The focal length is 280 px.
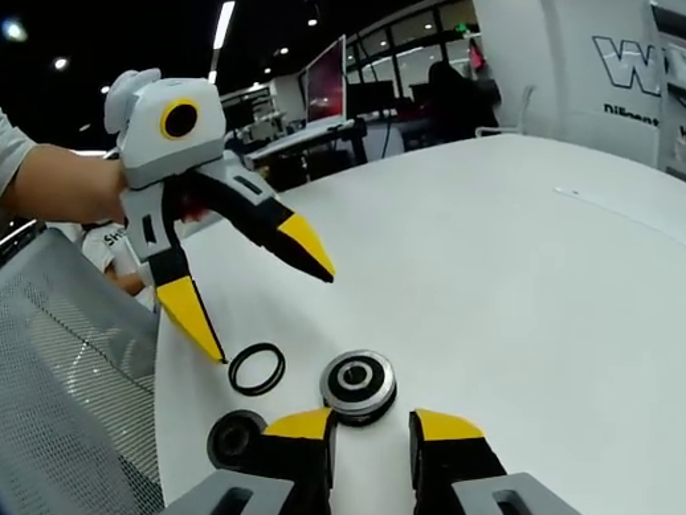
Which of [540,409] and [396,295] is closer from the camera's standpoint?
[540,409]

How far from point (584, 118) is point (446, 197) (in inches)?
73.47

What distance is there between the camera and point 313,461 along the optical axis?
0.067 m

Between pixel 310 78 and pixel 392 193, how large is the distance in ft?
2.012

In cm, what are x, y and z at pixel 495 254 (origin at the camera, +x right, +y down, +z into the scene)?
(14.2, -0.4, 23.4)

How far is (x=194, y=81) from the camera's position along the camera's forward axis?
5.31 inches

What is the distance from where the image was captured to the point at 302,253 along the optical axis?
0.174 m

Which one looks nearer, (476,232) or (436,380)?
(436,380)

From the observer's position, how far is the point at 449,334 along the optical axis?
0.172 m

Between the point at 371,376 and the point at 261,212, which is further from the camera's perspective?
the point at 261,212

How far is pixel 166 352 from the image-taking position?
0.717 ft

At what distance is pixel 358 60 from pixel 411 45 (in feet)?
2.698

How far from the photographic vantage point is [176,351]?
21.8cm

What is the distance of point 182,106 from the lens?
0.134 m

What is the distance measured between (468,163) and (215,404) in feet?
1.924

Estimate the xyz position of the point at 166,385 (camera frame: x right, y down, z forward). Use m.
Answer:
(-0.152, 0.103, 0.183)

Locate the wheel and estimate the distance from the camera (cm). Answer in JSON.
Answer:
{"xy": [358, 384], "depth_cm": 13.5}

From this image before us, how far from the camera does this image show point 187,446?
0.133 m
